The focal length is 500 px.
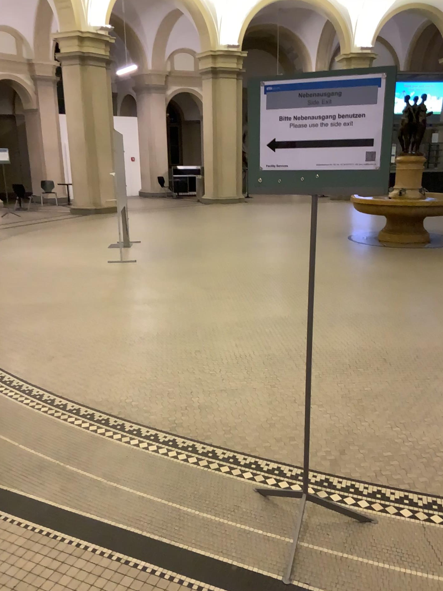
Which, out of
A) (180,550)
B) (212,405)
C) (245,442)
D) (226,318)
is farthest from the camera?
(226,318)

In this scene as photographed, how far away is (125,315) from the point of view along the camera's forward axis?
4.90 meters

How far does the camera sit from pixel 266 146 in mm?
1776

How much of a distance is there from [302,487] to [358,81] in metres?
1.72

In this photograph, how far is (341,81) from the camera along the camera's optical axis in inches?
64.7

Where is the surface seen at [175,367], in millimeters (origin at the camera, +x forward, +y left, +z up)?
(3764, 348, -542)

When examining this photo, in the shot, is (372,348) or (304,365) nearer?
(304,365)

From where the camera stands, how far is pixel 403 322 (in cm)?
467

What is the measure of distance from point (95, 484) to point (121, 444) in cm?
36

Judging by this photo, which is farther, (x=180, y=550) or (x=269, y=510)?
(x=269, y=510)

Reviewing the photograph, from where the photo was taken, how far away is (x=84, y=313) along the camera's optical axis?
4982 millimetres

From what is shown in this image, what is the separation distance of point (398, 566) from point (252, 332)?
2.63m

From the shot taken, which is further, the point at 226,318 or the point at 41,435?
the point at 226,318

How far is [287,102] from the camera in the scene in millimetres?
1713

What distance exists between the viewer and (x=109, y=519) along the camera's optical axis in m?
2.20

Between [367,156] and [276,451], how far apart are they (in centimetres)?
169

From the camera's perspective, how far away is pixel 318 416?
3037mm

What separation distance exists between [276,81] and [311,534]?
1798 mm

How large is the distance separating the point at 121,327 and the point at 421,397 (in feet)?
8.60

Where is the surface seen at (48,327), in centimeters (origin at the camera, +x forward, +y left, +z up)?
(465, 161, -30)

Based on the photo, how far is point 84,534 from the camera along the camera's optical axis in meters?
2.11

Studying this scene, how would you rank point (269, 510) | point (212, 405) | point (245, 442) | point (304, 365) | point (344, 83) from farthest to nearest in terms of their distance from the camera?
point (212, 405)
point (245, 442)
point (304, 365)
point (269, 510)
point (344, 83)

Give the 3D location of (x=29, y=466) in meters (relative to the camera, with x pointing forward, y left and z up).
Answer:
(2.60, 0.99, -0.89)
